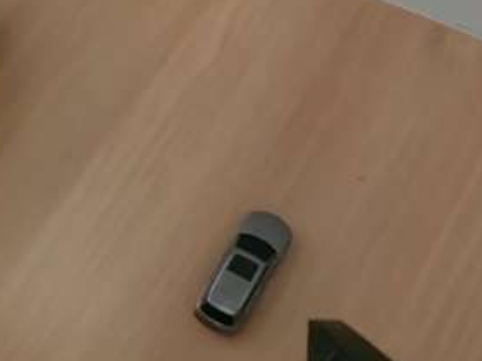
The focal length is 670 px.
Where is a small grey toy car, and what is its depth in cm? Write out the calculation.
Pixel: (233, 291)
Opposite edges: (211, 328), (275, 215)
Size in pixels = sqrt((275 - 211)**2 + (328 - 215)**2) = 130 px
Real size ~ 6.7 cm
Depth = focal length * real size / size in pixels = 670 * 6.7 / 130 = 34.5 cm
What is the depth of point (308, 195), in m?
0.366
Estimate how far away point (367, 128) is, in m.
0.381
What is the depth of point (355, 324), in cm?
33.3
